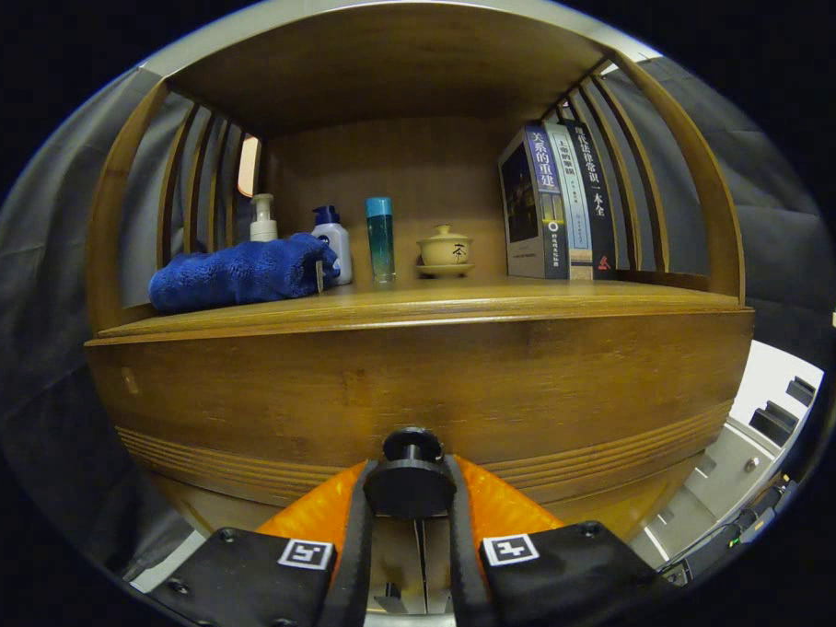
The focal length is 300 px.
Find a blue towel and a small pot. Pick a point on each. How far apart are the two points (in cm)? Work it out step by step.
Blue towel: at (256, 272), depth ≈ 22.2 cm
Small pot: at (444, 247), depth ≈ 41.0 cm
Difference across the image ≈ 19.9 cm
Depth difference = 41.0 - 22.2 = 18.8 cm
Total distance = √(difference across the image² + depth difference²) = √(19.9² + 18.8²) = 27.4 cm
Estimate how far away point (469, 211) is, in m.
0.473
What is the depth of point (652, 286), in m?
0.217
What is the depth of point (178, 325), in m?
0.156
